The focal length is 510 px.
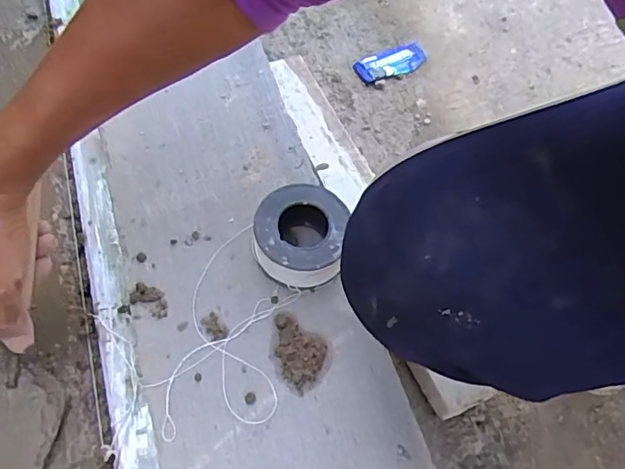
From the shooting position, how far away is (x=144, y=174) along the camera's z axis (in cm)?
49.8

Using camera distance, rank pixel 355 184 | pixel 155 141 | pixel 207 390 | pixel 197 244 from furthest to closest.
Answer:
pixel 355 184
pixel 155 141
pixel 197 244
pixel 207 390

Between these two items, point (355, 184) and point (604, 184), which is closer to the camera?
point (604, 184)

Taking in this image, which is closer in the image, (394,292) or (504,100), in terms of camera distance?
(394,292)

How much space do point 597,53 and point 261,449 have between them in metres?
0.721

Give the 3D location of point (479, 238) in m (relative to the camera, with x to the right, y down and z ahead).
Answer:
(0.078, 0.002, 0.243)

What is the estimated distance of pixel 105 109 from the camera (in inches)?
13.90

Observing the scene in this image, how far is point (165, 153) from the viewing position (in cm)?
51.3

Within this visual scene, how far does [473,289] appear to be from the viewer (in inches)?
9.59

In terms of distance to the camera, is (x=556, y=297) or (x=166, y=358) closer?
(x=556, y=297)

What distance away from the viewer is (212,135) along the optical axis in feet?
1.724

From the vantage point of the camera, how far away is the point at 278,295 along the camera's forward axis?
447 millimetres

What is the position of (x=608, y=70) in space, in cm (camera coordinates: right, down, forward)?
(42.4, -23.4, 74.2)

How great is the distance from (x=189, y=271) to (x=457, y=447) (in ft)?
0.994

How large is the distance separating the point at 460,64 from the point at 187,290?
0.515m

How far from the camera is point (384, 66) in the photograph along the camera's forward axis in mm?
712

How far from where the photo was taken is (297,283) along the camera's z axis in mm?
451

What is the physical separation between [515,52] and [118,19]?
2.012 feet

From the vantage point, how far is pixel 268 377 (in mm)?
415

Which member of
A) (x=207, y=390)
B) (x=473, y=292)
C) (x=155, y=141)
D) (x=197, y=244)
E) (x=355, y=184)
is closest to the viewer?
(x=473, y=292)

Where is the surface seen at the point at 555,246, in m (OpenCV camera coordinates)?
(0.118, 0.006, 0.251)

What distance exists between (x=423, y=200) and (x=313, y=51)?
52.5 cm

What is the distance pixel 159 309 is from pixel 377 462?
8.48 inches
